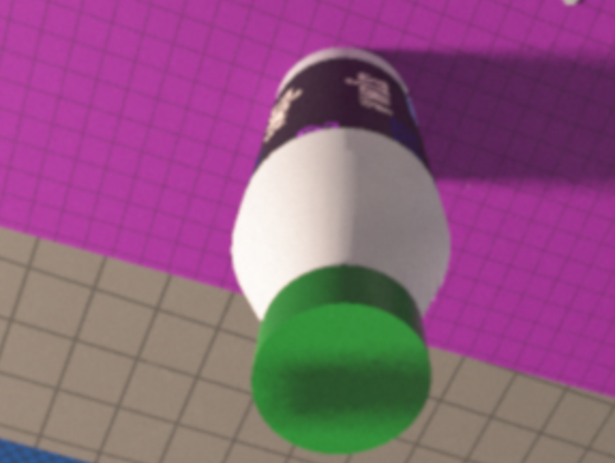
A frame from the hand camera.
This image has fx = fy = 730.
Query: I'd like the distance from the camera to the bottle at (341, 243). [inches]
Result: 5.5 inches
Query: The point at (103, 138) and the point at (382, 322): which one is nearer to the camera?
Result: the point at (382, 322)
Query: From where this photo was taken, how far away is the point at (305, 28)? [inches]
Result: 9.8 inches
